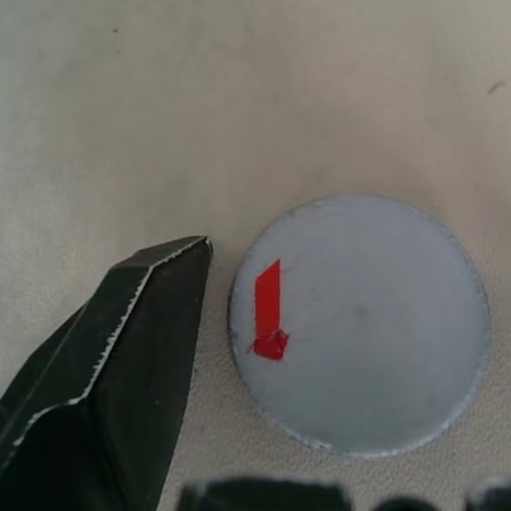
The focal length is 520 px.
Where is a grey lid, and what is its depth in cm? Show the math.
Location: (361, 322)
Opposite edges: (228, 325), (490, 325)
Apparent size = 490 - 228 = 262 px
True size ~ 4.8 cm
Distance from the camera = focal length * true size / apparent size = 520 * 4.8 / 262 = 9.5 cm
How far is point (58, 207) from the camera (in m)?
0.107
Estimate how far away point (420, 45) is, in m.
0.130
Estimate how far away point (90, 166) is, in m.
0.111
